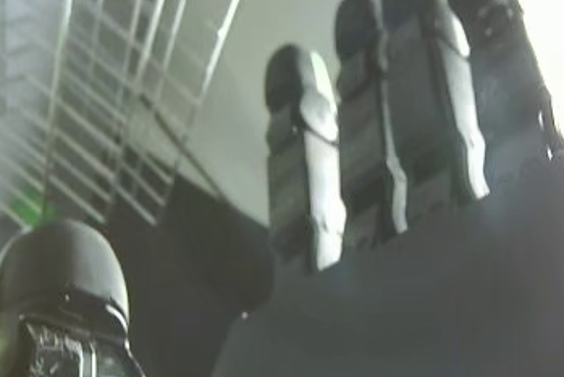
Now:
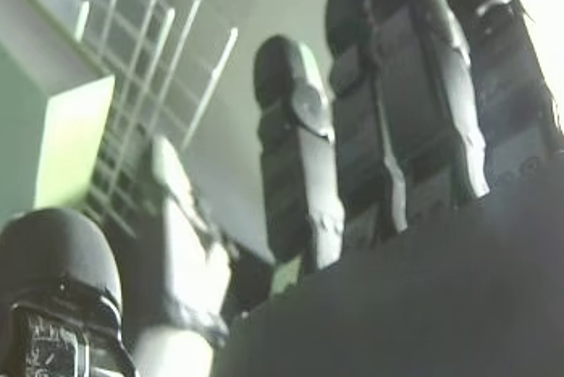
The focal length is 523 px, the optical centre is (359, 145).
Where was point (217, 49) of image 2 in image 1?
[222, 6]
